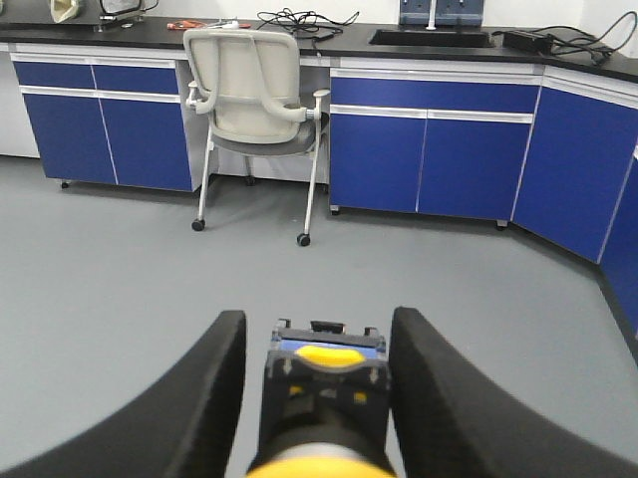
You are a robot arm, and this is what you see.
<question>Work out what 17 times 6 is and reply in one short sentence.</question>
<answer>17 times 6 is 102.</answer>
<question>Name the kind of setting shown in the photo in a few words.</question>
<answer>a lab or workshop room</answer>
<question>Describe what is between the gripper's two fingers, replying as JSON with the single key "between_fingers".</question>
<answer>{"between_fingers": "a black and yellow object"}</answer>
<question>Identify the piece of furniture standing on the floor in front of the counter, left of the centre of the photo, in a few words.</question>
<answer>a white and grey wheeled chair</answer>
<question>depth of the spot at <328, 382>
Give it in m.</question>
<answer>0.10 m</answer>
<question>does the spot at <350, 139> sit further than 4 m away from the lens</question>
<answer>no</answer>
